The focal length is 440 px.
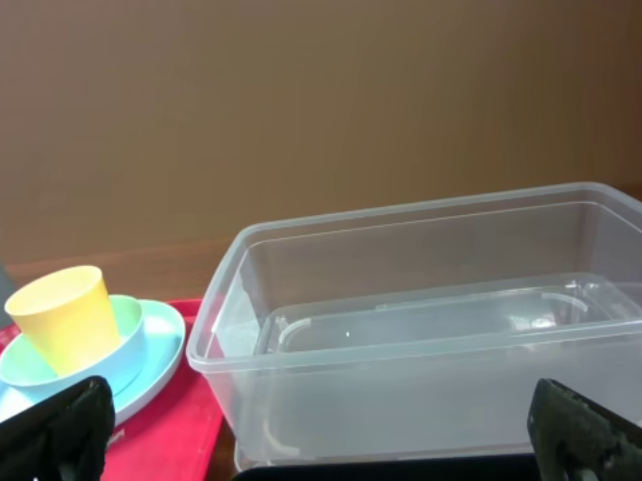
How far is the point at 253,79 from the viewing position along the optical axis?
545mm

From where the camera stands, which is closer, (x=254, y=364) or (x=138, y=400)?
(x=254, y=364)

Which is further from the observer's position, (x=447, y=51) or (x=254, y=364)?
(x=447, y=51)

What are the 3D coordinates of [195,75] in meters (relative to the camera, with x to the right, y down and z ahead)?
(-0.158, -0.209, 0.546)

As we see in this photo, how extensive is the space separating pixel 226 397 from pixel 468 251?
0.248 m

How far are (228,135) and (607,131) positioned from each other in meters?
0.496

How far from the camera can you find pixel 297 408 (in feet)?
0.813

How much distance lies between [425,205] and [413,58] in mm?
243

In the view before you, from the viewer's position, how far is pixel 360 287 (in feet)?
1.358

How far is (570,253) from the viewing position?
386 mm

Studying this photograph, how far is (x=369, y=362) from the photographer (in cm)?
22.4

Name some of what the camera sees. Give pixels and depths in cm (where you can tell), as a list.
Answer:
- yellow cup (66, 314): 34.0 cm
- clear tub (472, 321)

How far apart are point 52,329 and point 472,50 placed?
52.8 cm

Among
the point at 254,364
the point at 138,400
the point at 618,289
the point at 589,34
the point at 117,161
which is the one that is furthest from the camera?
the point at 117,161

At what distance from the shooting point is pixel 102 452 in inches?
3.58

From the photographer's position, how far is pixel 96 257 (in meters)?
0.654

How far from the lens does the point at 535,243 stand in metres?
0.384

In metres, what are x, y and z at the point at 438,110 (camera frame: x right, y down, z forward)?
(0.150, -0.167, 0.554)
